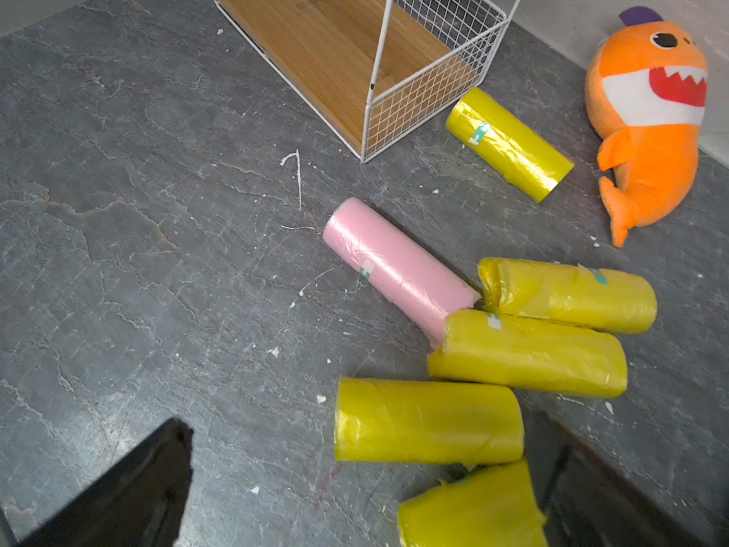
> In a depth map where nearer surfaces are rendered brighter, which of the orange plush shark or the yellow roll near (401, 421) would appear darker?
the orange plush shark
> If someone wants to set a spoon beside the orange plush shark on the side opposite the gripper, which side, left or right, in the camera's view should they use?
right
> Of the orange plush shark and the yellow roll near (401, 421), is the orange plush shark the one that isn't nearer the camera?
yes
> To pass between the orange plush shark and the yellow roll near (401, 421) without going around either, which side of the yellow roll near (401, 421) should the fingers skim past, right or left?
right
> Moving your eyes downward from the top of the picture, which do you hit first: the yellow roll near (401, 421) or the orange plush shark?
the orange plush shark
